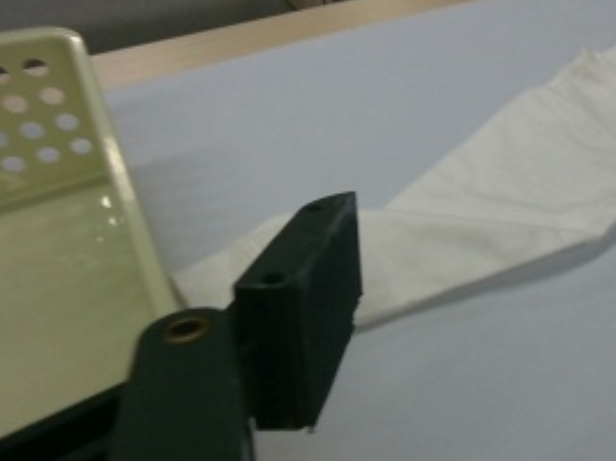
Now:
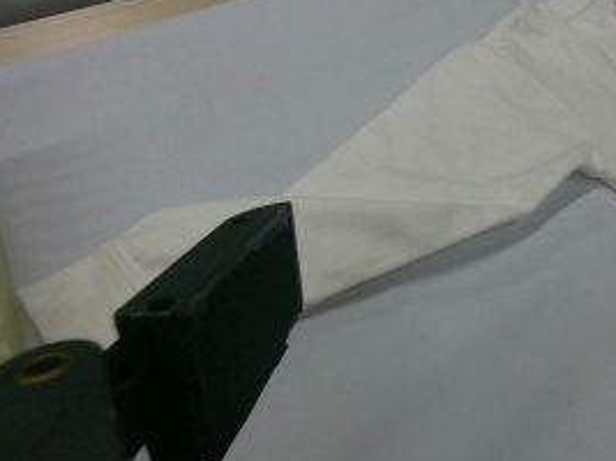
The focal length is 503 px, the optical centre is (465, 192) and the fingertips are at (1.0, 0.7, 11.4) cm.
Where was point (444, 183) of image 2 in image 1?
[522, 207]
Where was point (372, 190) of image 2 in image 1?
[460, 209]
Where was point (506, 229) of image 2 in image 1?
[579, 250]
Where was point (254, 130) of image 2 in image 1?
[352, 151]
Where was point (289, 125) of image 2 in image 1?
[382, 149]
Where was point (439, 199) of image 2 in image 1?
[519, 220]
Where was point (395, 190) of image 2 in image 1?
[481, 210]
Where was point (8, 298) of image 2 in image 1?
[168, 279]
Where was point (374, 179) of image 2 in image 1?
[461, 200]
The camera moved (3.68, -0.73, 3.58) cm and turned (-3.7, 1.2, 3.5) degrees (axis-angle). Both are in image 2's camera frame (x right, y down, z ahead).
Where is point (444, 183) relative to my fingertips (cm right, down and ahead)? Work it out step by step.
Match in image 1: (522, 207)
Lens distortion: small
Without the rotation = (522, 207) rotated by (3.7, -1.2, -3.5) degrees = (511, 171)
Shift in x = 511 - 444 = 67 px
Pixels from centre = 511 - 465 = 46 px
Depth = (focal length * move right - pixels from centre * move ahead) / shift = (503 * 3.68 - 46 * 3.58) / 67 = (1851.04 - 164.68) / 67 = 1686.36 / 67 = 25.2 cm
Right of the camera = (x - centre x) * depth / focal length = (444 - 465) * 25.2 / 503 = -1.1 cm
Down from the camera = (y - centre y) * depth / focal length = (183 - 192) * 25.2 / 503 = -0.5 cm
From the fingertips = (right, down, depth) - fingertips = (-1.1, -0.5, 25.2) - (1.0, 0.7, 11.4) = (-2.1, -1.2, 13.8) cm
Between the fingers? no
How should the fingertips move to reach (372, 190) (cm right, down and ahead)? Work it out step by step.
Match in image 1: (460, 209)
Lens distortion: small
Without the rotation = (460, 209) rotated by (3.7, -1.2, -3.5) degrees = (450, 177)
Shift in x = 450 - 372 = 78 px
Pixels from centre = 450 - 465 = -15 px
Depth = (focal length * move right - pixels from centre * move ahead) / shift = (503 * 3.68 - (-15) * 3.58) / 78 = (1851.04 - (-53.7)) / 78 = 1904.74 / 78 = 24.4 cm
Right of the camera = (x - centre x) * depth / focal length = (372 - 465) * 24.4 / 503 = -4.5 cm
Down from the camera = (y - centre y) * depth / focal length = (190 - 192) * 24.4 / 503 = -0.1 cm
From the fingertips = (right, down, depth) - fingertips = (-4.5, -0.1, 24.4) - (1.0, 0.7, 11.4) = (-5.5, -0.8, 13.0) cm
Between the fingers? no
